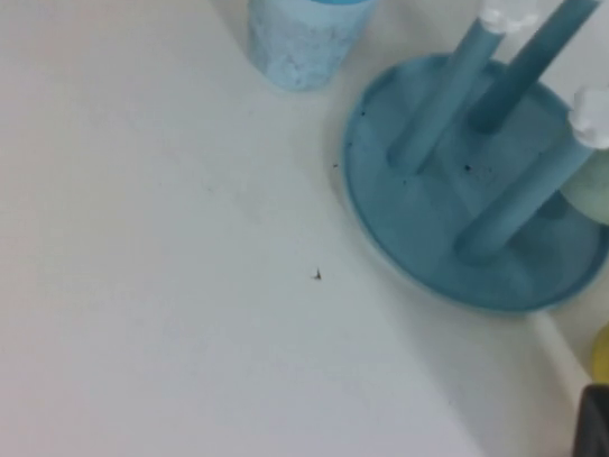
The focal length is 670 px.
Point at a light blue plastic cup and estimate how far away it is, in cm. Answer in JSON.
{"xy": [310, 12], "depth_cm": 34.5}
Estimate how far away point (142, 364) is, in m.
0.322
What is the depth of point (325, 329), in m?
0.353
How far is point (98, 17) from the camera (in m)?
0.392
